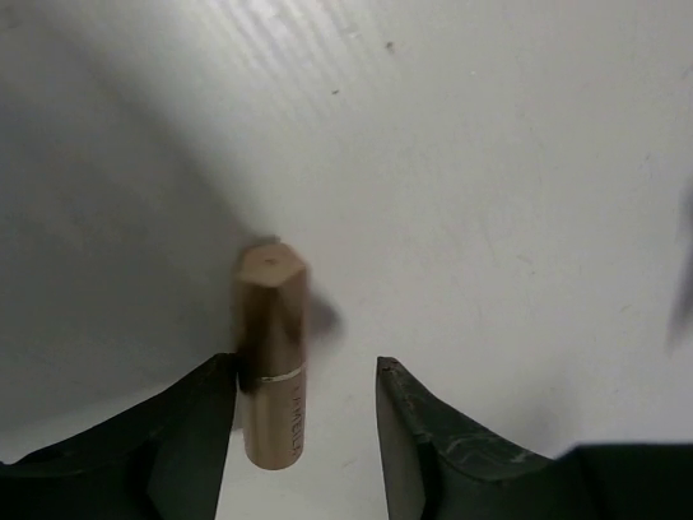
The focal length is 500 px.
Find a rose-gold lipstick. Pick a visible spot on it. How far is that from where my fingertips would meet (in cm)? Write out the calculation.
Where the fingertips would meet: at (303, 367), depth ~ 14.9 cm
Rose-gold lipstick: at (270, 363), depth ~ 13.7 cm
Ahead = object depth - fingertip depth = 13.7 - 14.9 = -1.2 cm
Right of the fingertips ~ -0.9 cm
Down from the fingertips ~ -0.2 cm
Straight-line distance = sqrt(ahead**2 + right**2 + down**2) = sqrt((-1.2)**2 + (-0.9)**2 + (-0.2)**2) = 1.5 cm
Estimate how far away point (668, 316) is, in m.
0.27
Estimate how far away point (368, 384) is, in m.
0.19
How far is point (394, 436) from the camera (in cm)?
10.9
